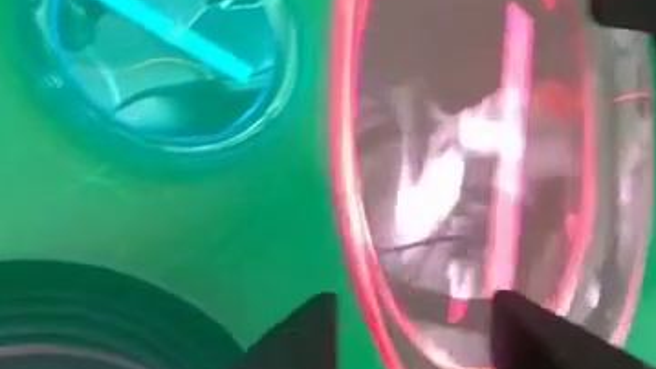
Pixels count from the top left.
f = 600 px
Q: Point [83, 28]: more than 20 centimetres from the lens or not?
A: Yes
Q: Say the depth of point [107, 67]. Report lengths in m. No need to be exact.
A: About 0.31 metres
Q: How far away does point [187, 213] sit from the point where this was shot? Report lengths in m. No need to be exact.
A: About 0.31 metres
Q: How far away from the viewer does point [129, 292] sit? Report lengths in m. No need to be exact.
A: About 0.26 metres
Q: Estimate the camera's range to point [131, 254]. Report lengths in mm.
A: About 295 millimetres
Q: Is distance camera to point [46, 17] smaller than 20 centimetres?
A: No
